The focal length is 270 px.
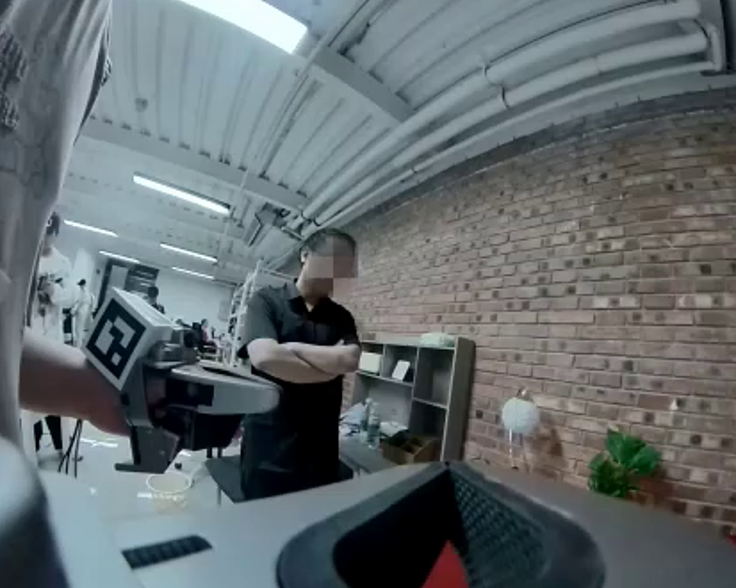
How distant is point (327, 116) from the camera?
2174mm

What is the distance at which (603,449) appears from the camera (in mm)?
591

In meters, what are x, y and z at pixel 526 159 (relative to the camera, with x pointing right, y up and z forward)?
(0.833, 0.798, 1.271)

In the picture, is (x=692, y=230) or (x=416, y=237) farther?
(x=416, y=237)

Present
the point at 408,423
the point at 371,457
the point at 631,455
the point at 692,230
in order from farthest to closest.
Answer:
the point at 408,423
the point at 371,457
the point at 692,230
the point at 631,455

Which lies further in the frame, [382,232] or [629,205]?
[382,232]

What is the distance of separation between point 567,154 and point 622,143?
0.29 metres

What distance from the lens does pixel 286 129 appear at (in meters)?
2.42

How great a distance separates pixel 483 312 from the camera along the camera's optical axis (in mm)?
1244

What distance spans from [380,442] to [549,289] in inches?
42.77

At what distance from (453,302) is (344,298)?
141.6 cm

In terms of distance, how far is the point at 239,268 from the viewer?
4.83m

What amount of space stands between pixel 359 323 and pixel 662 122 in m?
2.37

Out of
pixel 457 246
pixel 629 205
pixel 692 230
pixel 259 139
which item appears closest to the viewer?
pixel 692 230

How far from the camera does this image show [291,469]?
0.72 meters

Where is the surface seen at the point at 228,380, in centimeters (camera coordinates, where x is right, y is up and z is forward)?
(-13.3, -7.6, 24.4)

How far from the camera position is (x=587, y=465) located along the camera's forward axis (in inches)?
24.37

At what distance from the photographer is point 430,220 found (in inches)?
72.89

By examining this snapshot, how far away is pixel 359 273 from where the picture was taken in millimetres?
2543

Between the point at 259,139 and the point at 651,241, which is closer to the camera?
the point at 651,241

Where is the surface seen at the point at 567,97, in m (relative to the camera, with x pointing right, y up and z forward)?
(0.895, 1.048, 0.958)

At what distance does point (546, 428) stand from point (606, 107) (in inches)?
64.62

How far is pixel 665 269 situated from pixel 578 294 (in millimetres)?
357
